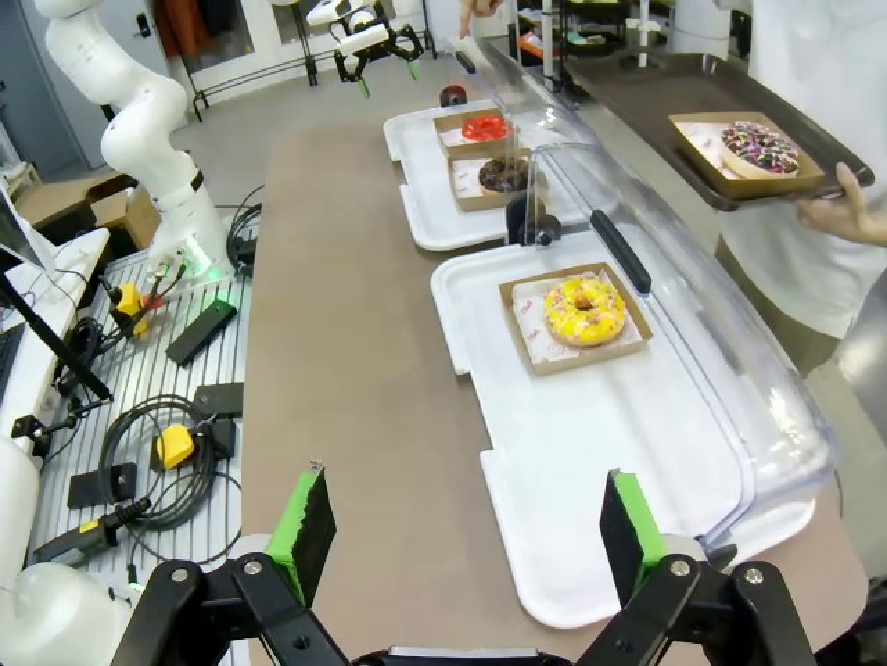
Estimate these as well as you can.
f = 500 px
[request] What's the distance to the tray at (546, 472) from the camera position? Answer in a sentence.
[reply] Looking through the camera, the tray at (546, 472) is about 47.1 centimeters away.
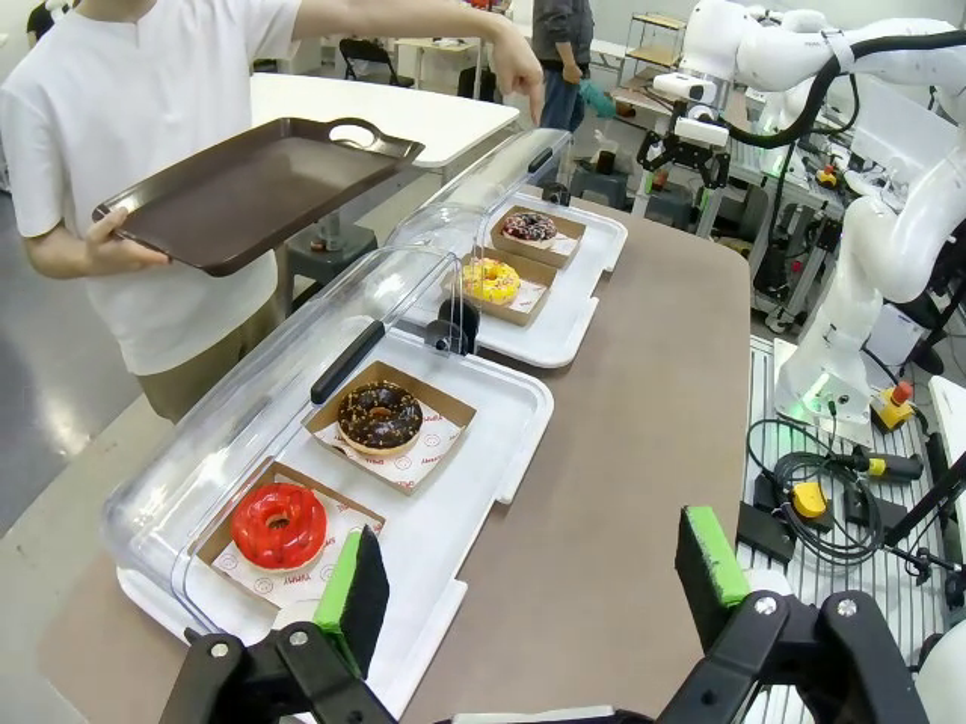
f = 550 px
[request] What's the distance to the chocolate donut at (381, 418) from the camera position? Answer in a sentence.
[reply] Looking through the camera, the chocolate donut at (381, 418) is about 57.9 centimeters away.
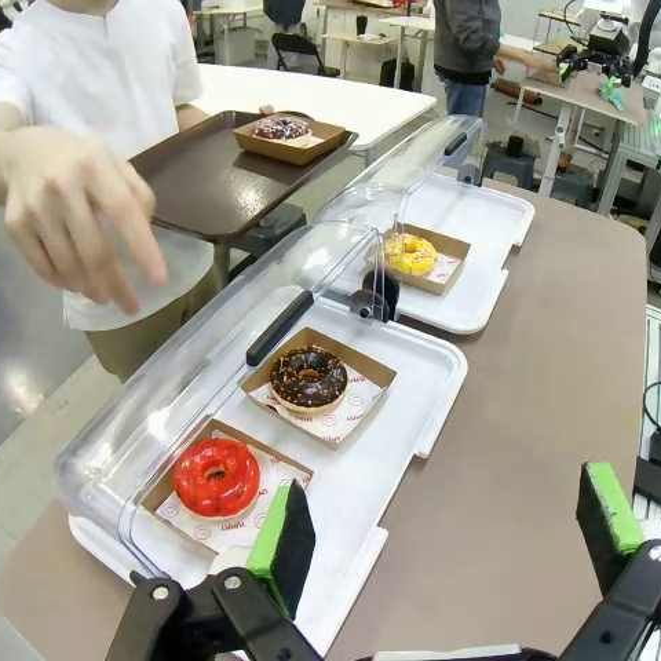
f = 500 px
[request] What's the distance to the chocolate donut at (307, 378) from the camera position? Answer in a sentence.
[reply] Looking through the camera, the chocolate donut at (307, 378) is about 58.3 centimeters away.
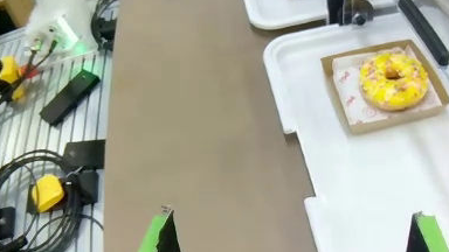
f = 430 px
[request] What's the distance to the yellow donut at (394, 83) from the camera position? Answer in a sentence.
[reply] Looking through the camera, the yellow donut at (394, 83) is about 55.2 centimeters away.
